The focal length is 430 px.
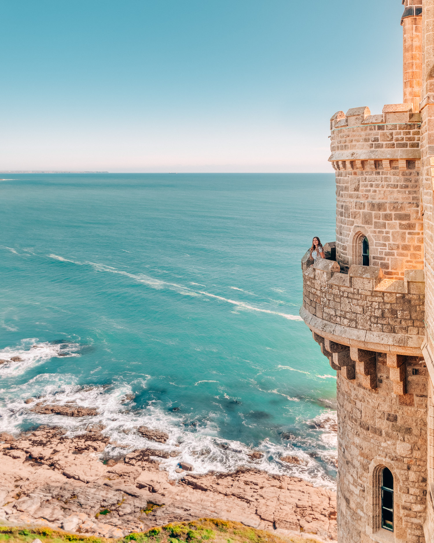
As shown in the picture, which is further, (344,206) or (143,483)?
(143,483)

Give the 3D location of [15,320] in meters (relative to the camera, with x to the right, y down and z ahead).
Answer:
(-24.99, 6.02, 52.97)

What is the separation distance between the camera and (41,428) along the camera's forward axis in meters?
32.8

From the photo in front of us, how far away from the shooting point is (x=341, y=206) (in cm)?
1120

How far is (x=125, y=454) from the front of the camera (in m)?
29.8

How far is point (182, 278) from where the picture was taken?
7044 centimetres

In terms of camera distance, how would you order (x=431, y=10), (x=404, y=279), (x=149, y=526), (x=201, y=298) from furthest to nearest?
1. (x=201, y=298)
2. (x=149, y=526)
3. (x=404, y=279)
4. (x=431, y=10)

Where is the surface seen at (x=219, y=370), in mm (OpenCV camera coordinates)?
(247, 9968, 42969)

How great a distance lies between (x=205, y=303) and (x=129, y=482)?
3406 cm

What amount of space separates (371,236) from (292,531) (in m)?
19.8

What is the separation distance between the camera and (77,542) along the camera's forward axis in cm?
2183

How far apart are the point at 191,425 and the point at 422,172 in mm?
29106

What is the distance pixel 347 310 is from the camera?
10.1 m

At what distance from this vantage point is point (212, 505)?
2511 cm

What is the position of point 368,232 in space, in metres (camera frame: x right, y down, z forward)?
(3.67, -0.94, 10.37)

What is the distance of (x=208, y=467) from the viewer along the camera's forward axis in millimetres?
28703

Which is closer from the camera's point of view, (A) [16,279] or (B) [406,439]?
(B) [406,439]

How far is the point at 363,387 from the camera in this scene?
1095 cm

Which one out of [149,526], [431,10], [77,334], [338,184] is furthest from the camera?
[77,334]

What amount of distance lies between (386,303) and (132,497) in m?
22.6

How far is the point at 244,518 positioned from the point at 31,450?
15.8 meters

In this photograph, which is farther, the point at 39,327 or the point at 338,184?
the point at 39,327

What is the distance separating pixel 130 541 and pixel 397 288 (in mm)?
20462
